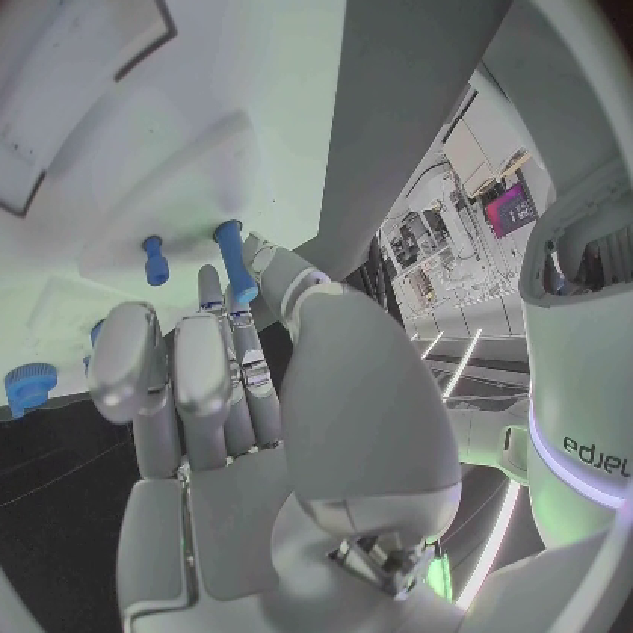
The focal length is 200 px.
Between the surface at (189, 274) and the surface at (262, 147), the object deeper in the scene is the surface at (189, 274).
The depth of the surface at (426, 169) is 166 centimetres.
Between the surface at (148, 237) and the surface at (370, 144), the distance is 16 centimetres.
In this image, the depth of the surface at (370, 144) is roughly 14 centimetres.
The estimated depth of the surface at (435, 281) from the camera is 309 centimetres.
